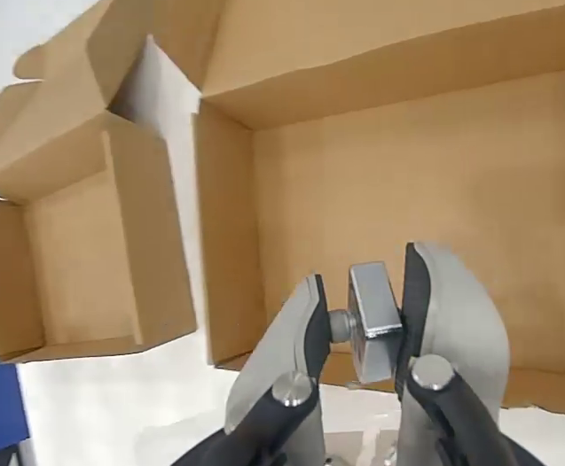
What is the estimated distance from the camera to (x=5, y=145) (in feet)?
2.002

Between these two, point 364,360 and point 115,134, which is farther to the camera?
point 115,134

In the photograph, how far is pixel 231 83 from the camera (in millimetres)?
346

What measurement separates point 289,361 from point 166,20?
32.3 centimetres

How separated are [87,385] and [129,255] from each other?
0.909 ft

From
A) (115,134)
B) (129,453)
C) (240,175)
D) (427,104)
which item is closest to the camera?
(427,104)

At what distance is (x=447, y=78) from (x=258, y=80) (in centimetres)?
13.7

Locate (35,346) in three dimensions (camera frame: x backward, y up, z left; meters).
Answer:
(-0.628, -0.161, 0.342)

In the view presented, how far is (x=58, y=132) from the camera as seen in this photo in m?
0.492

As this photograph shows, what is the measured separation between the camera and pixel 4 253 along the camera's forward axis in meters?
0.632

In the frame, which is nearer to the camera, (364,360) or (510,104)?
(364,360)

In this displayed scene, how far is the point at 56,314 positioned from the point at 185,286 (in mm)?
271

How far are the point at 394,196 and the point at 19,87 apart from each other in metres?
0.653

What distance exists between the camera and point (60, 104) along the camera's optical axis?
0.525 meters

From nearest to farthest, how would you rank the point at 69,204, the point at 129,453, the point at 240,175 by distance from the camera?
the point at 240,175
the point at 129,453
the point at 69,204

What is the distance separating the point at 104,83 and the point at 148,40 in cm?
9.1

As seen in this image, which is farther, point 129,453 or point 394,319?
point 129,453

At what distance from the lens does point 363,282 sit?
0.396ft

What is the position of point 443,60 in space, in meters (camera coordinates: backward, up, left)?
(-0.270, 0.111, -0.106)

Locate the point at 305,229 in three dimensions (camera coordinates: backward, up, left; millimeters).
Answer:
(-372, 3, -26)

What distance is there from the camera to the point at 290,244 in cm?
38.1

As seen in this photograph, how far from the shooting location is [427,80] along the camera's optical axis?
11.47 inches

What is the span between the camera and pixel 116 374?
21.62 inches
